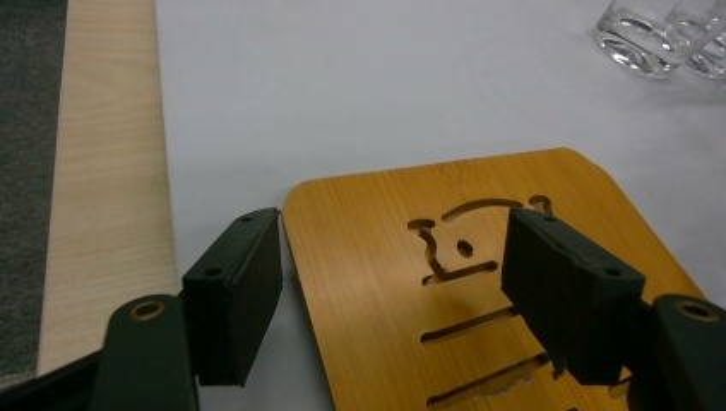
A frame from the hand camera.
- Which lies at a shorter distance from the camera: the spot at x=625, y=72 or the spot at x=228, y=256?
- the spot at x=228, y=256
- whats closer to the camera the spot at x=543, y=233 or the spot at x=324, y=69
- the spot at x=543, y=233
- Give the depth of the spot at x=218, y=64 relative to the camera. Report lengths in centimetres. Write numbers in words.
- sixteen centimetres
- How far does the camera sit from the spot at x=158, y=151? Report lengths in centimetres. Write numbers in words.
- fifteen centimetres
